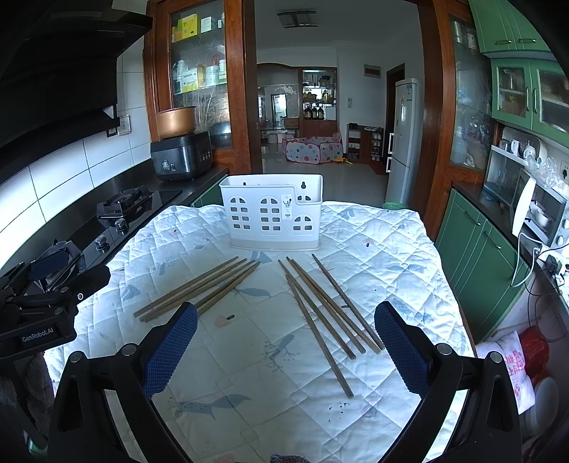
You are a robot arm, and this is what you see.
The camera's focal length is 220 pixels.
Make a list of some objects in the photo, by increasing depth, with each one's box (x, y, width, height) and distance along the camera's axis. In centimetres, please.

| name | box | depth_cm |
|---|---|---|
| wooden chopstick | [286, 274, 67, 124] | 22.8 |
| wooden chopstick | [195, 261, 65, 55] | 34.0 |
| wooden chopstick | [140, 259, 109, 62] | 34.4 |
| white plastic basket | [220, 174, 103, 76] | 41.0 |
| copper pot | [155, 106, 41, 34] | 85.1 |
| green kitchen cabinet | [190, 176, 37, 31] | 102.6 |
| white refrigerator | [385, 78, 38, 128] | 168.9 |
| polka dot playpen | [283, 133, 61, 31] | 376.9 |

